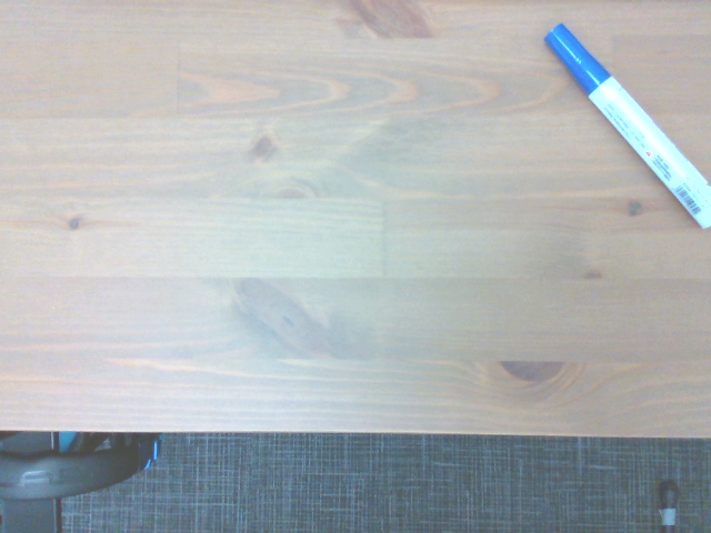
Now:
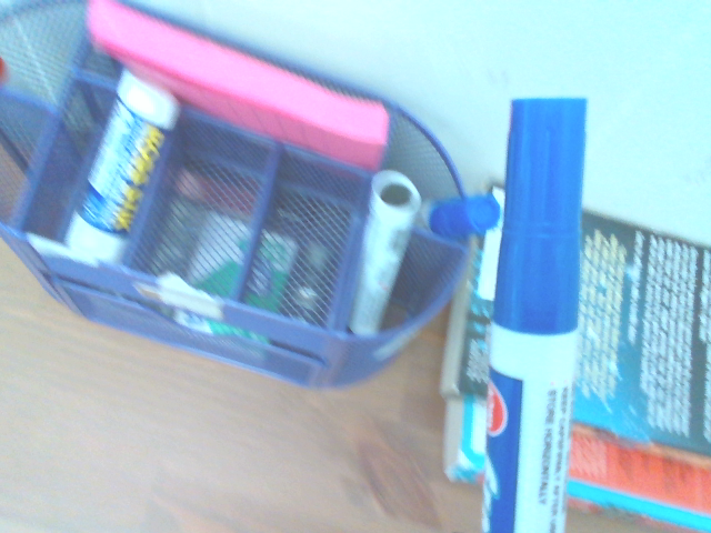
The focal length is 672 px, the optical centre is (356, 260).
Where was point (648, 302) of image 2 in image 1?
out of view
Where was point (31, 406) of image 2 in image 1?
[74, 41]
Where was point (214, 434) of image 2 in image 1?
[229, 23]
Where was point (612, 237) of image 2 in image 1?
out of view
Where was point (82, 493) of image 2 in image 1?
[139, 96]
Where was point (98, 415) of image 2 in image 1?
[129, 34]
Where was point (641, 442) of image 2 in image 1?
out of view
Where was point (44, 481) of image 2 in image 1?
[106, 94]
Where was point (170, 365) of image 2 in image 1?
out of view
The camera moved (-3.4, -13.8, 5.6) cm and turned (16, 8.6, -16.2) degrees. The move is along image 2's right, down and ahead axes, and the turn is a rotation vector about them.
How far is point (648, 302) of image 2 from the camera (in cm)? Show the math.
Same point in image 1: out of view, so can't triangulate
Depth by eye ≈ 36.7 cm
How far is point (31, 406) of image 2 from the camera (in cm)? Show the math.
Same point in image 1: (74, 41)
Lens distortion: small
With the camera's turn undone = (74, 41) rotated by (-16, -8.6, 16.2) degrees = (20, 143)
Parallax in y = 143 - 406 = -263 px
Pixels from centre = 143 - 260 = -117 px
Depth = (focal length * move down - pixels from centre * move ahead) / parallax = (672 * (-13.8) - (-117) * 5.6) / (-263) = (-9273.6 - (-655.2)) / (-263) = -8618.4 / (-263) = 32.8 cm
